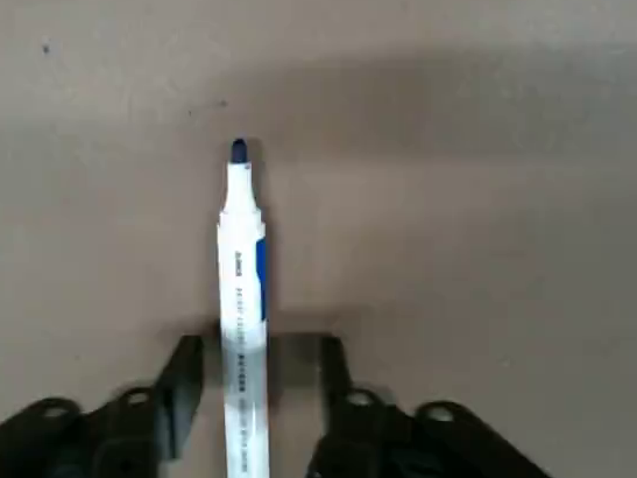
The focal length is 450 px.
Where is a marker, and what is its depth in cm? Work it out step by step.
Position in the image: (241, 230)
Opposite edges: (220, 313), (265, 312)
Apparent size = √((265 − 220)² + (313 − 312)²) = 45 px
True size ≈ 1.4 cm
Distance from the camera = focal length × true size / apparent size = 450 × 1.4 / 45 = 14.0 cm
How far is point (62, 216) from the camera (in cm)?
15.2
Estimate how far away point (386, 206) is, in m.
0.14
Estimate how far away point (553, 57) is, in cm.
13.2
